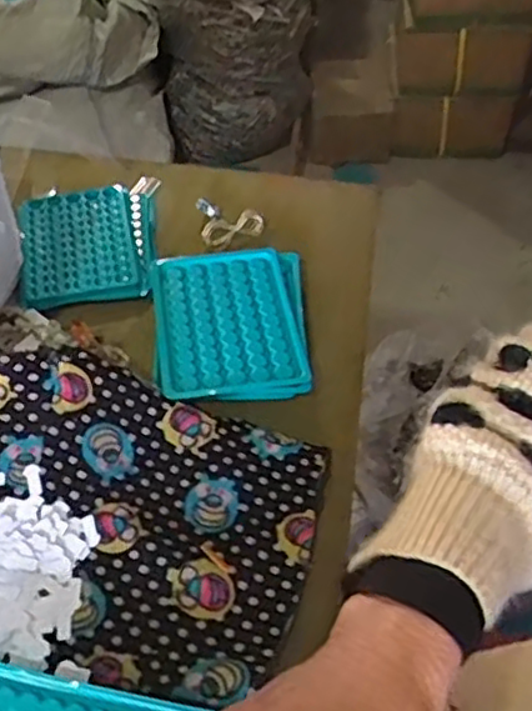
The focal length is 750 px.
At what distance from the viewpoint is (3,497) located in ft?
1.42

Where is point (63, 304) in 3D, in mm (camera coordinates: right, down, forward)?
(-150, -38, 544)

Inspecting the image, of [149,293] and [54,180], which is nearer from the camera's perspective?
[149,293]

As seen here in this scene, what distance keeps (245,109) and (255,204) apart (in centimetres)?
123.6

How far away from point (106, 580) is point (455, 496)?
19.4 cm

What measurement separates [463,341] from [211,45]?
96.6 cm

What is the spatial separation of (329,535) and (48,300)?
0.26 meters

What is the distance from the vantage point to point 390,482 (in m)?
1.10

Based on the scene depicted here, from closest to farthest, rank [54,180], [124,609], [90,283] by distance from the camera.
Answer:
[124,609], [90,283], [54,180]

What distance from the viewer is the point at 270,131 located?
1860 millimetres

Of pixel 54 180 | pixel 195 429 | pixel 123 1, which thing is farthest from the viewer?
pixel 123 1

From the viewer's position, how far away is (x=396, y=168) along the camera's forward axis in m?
1.91

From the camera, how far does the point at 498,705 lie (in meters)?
0.50

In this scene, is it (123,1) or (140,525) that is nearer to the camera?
(140,525)

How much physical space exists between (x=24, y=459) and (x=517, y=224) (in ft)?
5.56

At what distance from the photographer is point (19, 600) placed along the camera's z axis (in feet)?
1.33

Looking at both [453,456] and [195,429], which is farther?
[195,429]

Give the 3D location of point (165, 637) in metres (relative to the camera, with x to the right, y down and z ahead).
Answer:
(-0.053, 0.145, 0.402)

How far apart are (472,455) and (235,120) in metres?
1.58

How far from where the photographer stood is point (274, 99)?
1.83 metres

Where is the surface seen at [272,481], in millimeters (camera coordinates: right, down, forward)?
(3, 74, 458)

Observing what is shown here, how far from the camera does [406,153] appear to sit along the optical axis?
74.28 inches

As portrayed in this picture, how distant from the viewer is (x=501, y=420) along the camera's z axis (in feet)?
1.20
